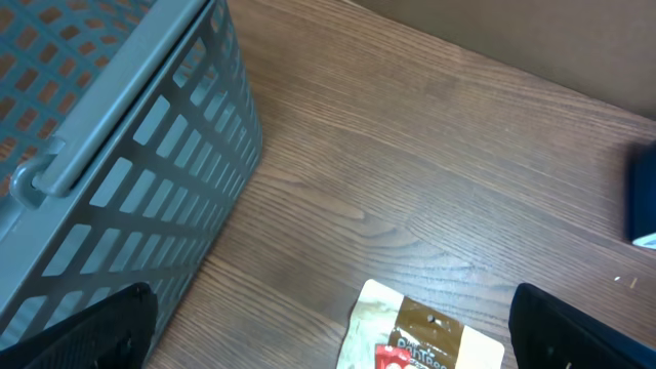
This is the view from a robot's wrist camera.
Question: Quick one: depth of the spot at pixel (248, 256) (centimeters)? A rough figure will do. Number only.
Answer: 38

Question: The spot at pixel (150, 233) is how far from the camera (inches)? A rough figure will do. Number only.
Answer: 9

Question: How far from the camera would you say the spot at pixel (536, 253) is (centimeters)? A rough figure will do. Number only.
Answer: 37

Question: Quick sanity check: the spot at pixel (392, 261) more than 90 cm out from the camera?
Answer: no

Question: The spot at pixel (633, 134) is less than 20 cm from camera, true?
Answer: no

